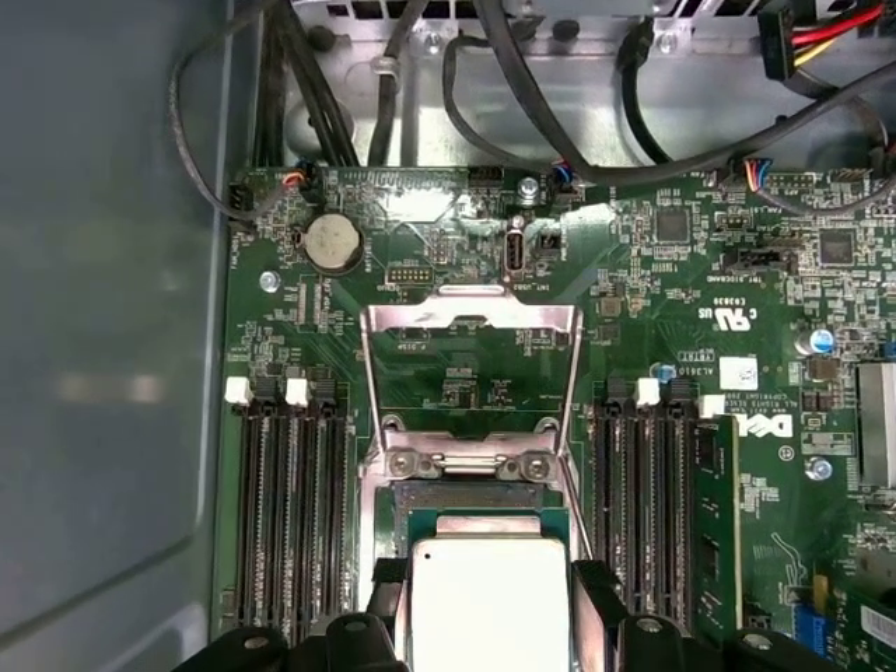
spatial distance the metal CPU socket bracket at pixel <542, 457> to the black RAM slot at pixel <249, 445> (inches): 4.0
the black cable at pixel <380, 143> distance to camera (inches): 8.7
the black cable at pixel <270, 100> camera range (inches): 8.9
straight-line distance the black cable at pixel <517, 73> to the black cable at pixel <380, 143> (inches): 3.4
